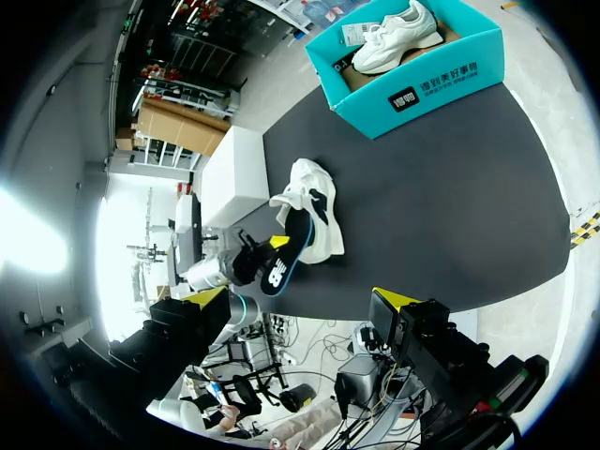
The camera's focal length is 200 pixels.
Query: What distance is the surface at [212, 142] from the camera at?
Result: about 317.6 cm
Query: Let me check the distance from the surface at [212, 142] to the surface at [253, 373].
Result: about 360.5 cm
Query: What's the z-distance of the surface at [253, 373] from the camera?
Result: about 153.7 cm
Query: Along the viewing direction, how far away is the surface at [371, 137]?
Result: about 41.2 cm
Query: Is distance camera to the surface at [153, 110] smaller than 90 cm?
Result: no
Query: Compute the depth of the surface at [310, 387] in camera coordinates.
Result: about 143.2 cm
